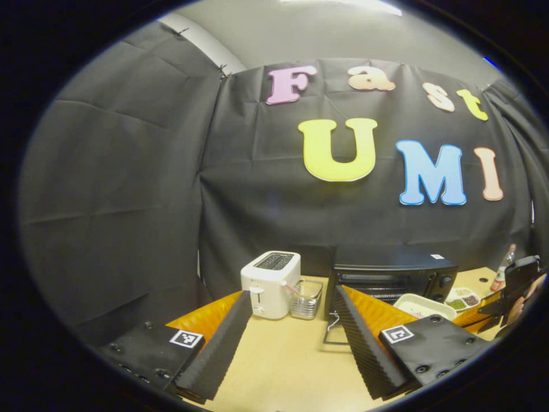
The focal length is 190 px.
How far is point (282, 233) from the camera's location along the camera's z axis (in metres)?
0.81

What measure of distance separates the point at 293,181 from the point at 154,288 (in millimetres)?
801

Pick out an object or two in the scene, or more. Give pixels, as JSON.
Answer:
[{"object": "dish", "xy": [424, 306]}, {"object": "wire basket", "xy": [306, 297]}, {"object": "counter", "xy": [286, 366]}]

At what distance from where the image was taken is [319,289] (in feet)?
1.54

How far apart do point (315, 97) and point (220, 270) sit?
3.867 ft

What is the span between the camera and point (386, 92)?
0.65 m

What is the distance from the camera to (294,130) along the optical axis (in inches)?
32.05

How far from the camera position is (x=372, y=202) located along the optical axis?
68.6 cm

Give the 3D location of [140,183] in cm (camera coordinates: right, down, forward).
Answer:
(-52.1, -9.9, 56.8)

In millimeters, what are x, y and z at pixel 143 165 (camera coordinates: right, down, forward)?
(-523, -186, 576)

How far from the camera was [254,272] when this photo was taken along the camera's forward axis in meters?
0.46

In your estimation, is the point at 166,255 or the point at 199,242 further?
the point at 199,242

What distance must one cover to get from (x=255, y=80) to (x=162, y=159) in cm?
81.1

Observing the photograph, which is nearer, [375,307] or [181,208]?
[375,307]

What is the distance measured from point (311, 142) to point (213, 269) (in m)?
0.90

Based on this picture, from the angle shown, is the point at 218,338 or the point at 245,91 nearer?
the point at 218,338

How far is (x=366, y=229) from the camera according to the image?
2.266 feet

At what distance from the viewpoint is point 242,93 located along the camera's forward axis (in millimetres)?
934
